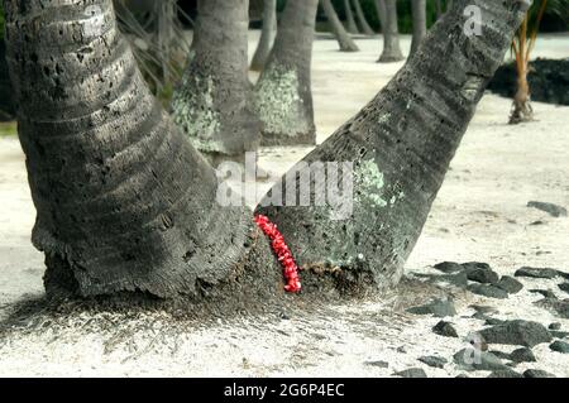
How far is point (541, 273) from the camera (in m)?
6.910
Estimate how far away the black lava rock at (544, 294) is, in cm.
642.4
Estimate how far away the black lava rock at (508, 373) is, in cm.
514.8
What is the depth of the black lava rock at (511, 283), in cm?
655.9
